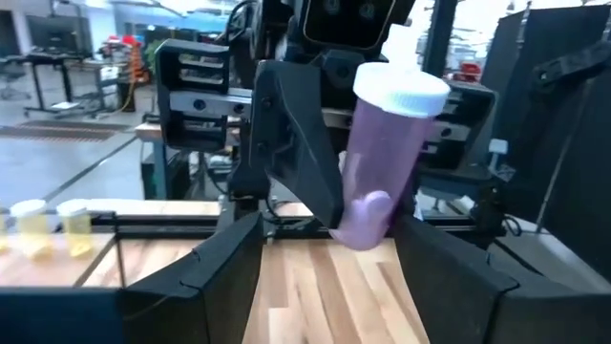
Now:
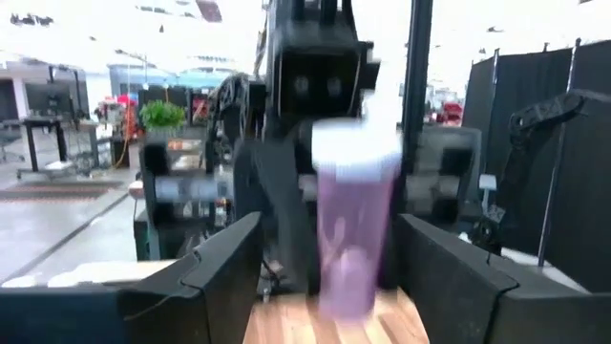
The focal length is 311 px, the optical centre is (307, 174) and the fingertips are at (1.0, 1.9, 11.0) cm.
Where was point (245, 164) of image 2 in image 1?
[268, 83]
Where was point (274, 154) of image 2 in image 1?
[298, 77]
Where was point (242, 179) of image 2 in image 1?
[262, 98]
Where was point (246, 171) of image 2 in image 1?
[269, 90]
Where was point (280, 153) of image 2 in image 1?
[304, 77]
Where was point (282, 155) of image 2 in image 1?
[306, 79]
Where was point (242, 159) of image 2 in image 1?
[264, 77]
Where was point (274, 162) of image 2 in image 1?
[297, 86]
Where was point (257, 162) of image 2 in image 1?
[280, 84]
